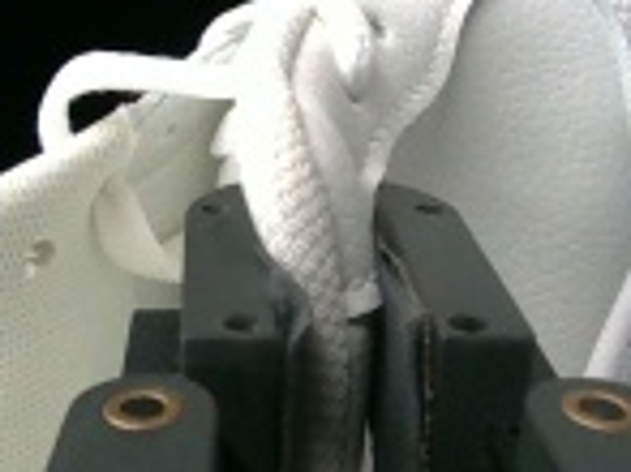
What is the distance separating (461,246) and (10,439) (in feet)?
0.22

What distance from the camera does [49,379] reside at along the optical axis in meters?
0.13

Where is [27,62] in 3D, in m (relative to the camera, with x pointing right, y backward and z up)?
(-0.374, -1.177, 0.226)

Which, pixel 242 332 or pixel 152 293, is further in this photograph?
pixel 152 293

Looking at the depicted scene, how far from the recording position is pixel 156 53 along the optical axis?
128.3 centimetres

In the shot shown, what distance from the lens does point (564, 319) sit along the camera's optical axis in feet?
0.46

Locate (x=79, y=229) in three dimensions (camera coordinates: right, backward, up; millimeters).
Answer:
(-33, -128, 1)

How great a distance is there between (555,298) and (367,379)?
0.186 ft

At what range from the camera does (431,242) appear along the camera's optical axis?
93mm

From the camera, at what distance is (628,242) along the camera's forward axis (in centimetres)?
14.0

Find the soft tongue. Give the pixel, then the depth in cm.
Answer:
(315, 255), 9.1 cm

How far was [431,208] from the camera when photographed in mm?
104

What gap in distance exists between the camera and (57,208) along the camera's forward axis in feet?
0.41

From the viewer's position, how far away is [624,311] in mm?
140

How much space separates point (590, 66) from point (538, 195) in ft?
0.07
